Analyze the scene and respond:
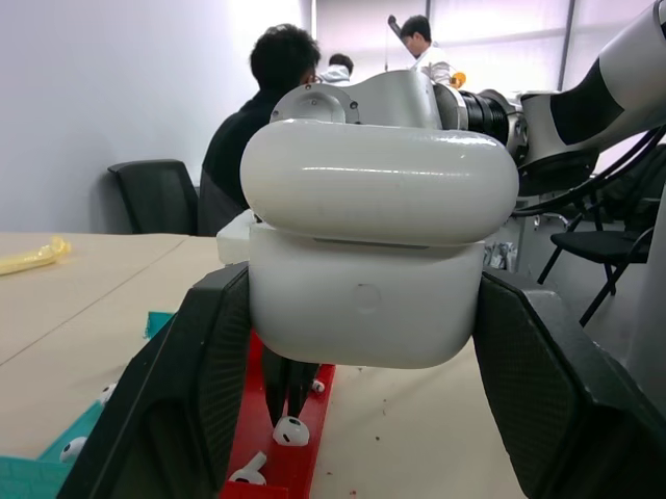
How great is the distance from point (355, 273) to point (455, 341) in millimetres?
26

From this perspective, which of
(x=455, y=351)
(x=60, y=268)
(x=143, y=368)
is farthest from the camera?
(x=60, y=268)

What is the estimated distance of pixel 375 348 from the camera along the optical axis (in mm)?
87

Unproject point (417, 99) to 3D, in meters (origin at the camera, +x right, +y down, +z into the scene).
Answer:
(0.046, -0.082, 0.217)

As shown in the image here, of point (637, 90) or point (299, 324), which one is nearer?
point (299, 324)

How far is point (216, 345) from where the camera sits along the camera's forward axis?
0.069 metres

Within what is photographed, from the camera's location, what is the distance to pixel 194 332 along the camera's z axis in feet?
0.224

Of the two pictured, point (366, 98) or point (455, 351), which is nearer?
point (455, 351)

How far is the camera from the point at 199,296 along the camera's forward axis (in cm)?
7.7

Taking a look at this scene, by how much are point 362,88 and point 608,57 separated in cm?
18.5

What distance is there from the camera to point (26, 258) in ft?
1.976

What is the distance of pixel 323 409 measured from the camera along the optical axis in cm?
29.8

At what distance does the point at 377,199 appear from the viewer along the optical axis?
76mm

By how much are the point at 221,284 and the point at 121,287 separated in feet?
1.753

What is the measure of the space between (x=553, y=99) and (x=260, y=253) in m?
0.305

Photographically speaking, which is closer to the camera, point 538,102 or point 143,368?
point 143,368

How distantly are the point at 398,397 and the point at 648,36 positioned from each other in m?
0.305

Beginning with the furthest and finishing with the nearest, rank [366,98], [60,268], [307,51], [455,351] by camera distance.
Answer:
[307,51]
[60,268]
[366,98]
[455,351]

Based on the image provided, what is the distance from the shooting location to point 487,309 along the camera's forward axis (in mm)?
87

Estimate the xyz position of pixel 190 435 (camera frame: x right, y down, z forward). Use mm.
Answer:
(-22, 28, 63)

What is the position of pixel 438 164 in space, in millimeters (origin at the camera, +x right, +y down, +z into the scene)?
(20, -16, 77)

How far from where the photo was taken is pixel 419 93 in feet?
0.715

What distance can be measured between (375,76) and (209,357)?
0.199 metres
